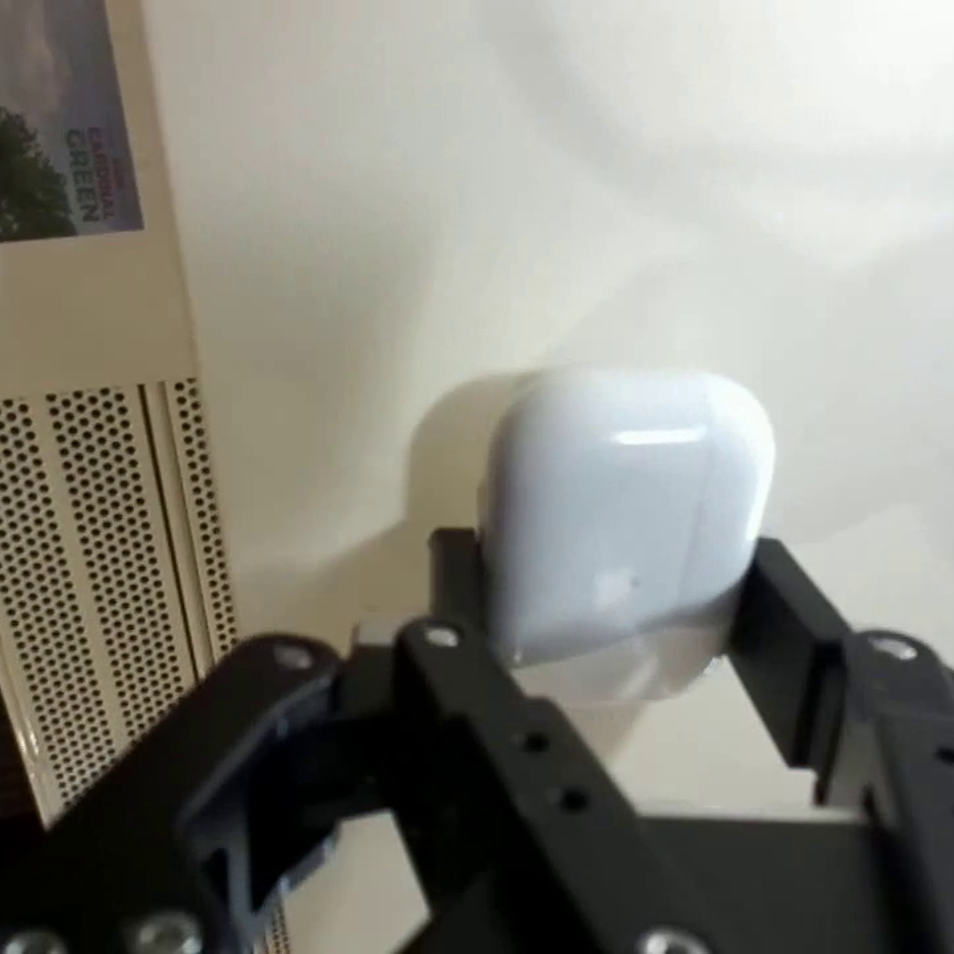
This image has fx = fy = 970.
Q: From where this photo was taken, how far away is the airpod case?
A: 14.8 centimeters
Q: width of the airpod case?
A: 4.4 centimeters
